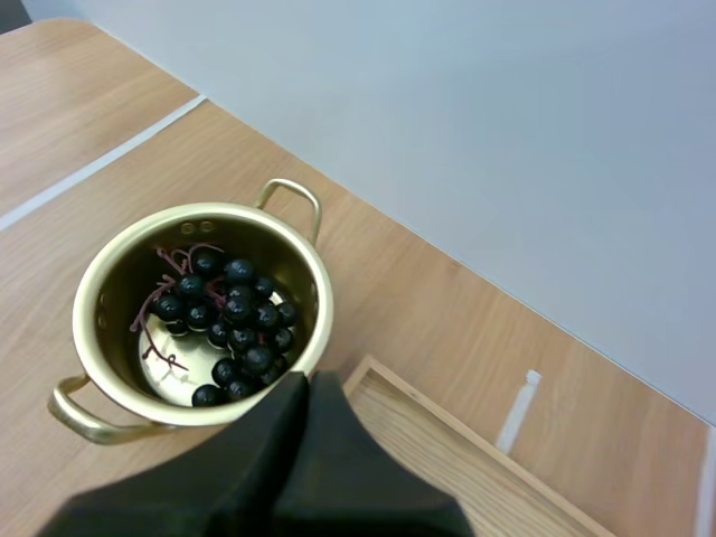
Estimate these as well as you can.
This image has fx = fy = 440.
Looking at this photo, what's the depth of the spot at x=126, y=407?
The spot at x=126, y=407 sits about 9.4 inches away.
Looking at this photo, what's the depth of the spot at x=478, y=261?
The spot at x=478, y=261 sits about 16.5 inches away.
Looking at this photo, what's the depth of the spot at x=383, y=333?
The spot at x=383, y=333 sits about 15.0 inches away.
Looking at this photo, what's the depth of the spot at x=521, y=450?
The spot at x=521, y=450 sits about 13.7 inches away.
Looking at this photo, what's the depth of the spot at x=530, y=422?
The spot at x=530, y=422 sits about 14.3 inches away.
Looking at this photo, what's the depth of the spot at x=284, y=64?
The spot at x=284, y=64 sits about 15.5 inches away.
